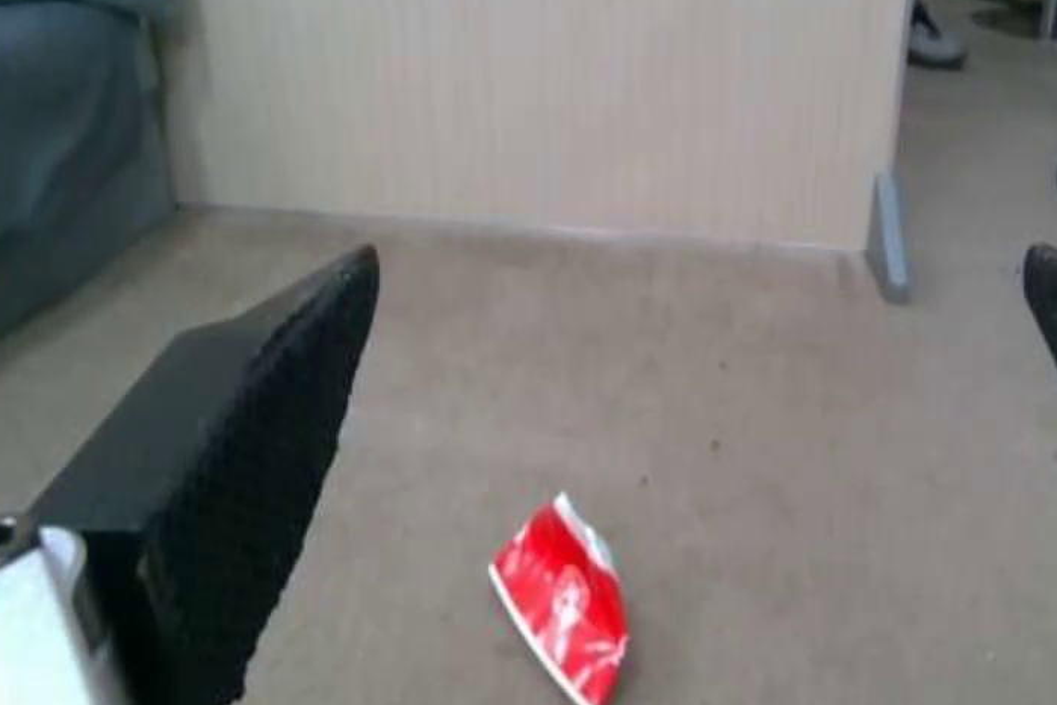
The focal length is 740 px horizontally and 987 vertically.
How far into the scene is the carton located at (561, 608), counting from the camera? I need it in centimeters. 60.4 cm
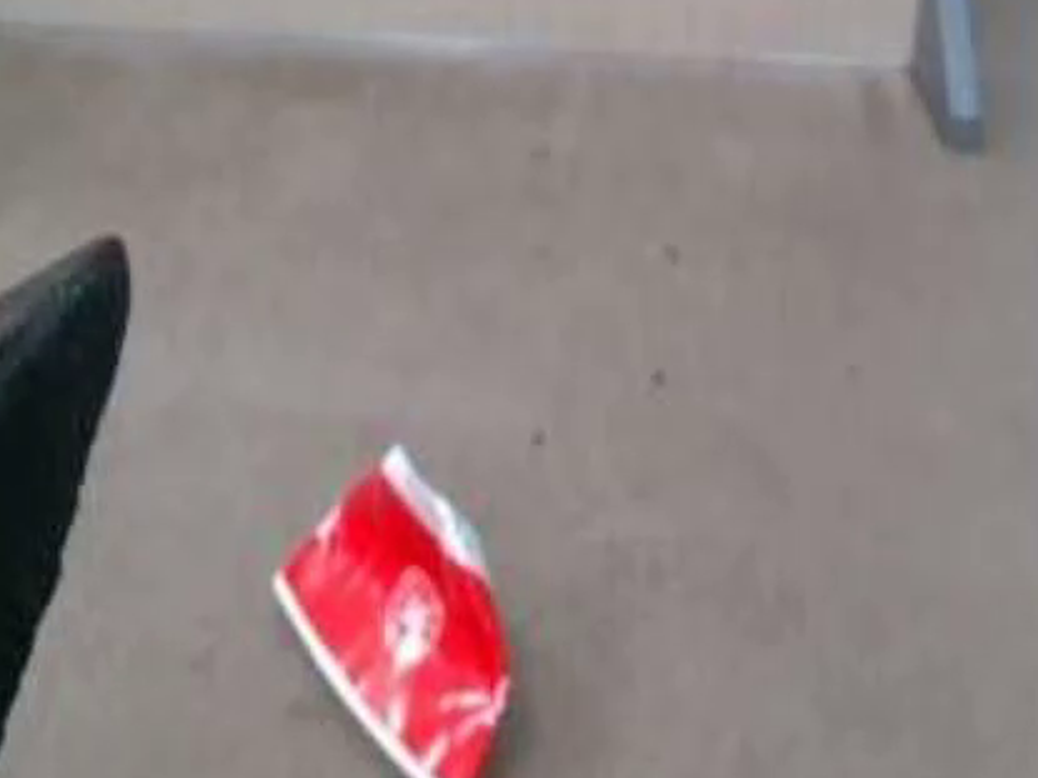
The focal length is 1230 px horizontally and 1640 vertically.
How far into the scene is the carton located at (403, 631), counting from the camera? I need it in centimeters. 60.1 cm
